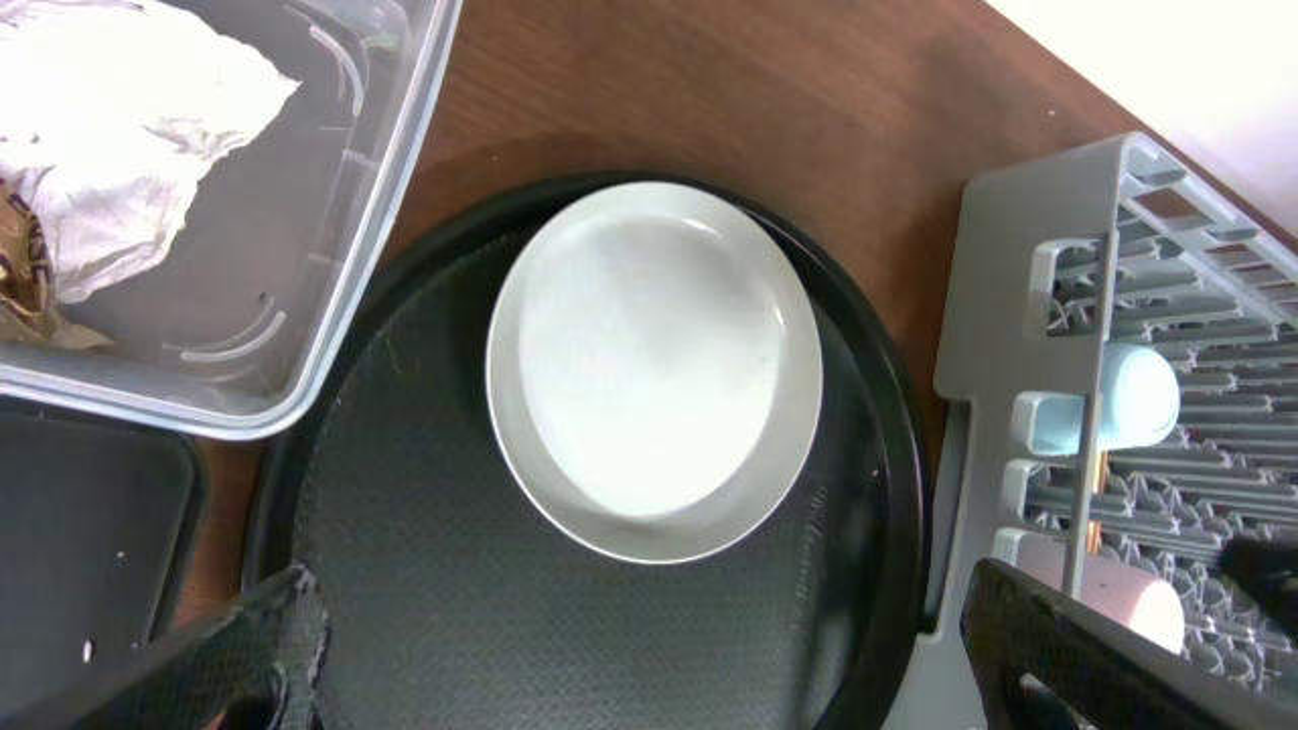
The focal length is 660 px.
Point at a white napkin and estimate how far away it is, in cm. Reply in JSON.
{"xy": [136, 94], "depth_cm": 22.3}
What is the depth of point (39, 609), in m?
0.224
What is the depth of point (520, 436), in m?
0.306
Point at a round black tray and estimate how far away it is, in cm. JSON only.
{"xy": [508, 631], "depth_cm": 30.1}
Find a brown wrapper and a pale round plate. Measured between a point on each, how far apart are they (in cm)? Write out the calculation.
Brown wrapper: pixel (33, 323), depth ≈ 20.0 cm
Pale round plate: pixel (656, 341), depth ≈ 34.4 cm
Offset across the image ≈ 19.2 cm
Depth offset = 34.4 - 20.0 = 14.4 cm
Total distance = √(offset across the image² + depth offset²) = √(19.2² + 14.4²) = 24.0 cm
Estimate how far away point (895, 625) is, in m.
0.398
